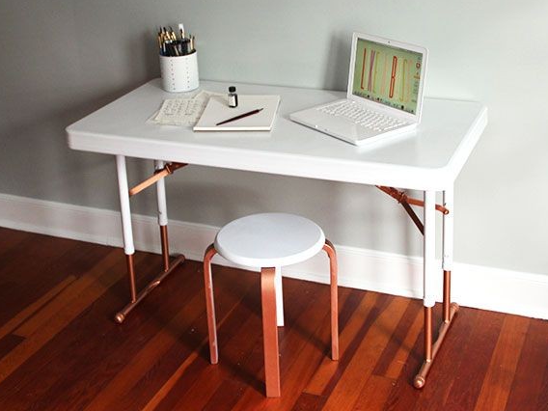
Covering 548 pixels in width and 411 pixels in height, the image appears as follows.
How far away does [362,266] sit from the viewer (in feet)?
10.3

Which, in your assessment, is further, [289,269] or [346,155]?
[289,269]

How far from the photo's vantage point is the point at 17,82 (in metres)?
3.48

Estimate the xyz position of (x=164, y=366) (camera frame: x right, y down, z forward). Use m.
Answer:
(-0.34, 0.50, 2.78)

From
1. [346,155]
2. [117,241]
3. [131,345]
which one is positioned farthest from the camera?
[117,241]

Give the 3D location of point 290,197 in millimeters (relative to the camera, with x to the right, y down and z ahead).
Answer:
(60, -29, 3166)

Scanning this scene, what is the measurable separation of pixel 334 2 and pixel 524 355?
4.13ft

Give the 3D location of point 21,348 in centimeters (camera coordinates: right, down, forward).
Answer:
(-83, 47, 290)

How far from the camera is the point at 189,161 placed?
2.54 meters

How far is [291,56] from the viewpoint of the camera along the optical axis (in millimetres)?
2959

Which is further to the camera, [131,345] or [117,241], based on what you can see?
[117,241]

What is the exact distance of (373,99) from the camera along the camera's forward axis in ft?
8.90

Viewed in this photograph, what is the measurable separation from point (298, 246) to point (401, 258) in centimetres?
67

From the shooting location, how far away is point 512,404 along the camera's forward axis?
254 centimetres

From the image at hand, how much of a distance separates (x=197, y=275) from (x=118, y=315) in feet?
1.31

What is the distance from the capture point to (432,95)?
111 inches

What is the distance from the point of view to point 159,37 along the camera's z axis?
295 cm

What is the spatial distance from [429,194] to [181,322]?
3.40ft

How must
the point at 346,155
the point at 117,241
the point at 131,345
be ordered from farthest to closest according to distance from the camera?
the point at 117,241 > the point at 131,345 > the point at 346,155

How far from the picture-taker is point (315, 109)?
270cm

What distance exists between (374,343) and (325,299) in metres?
0.32

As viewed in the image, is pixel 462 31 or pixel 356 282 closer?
pixel 462 31

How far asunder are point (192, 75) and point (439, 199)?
927 mm
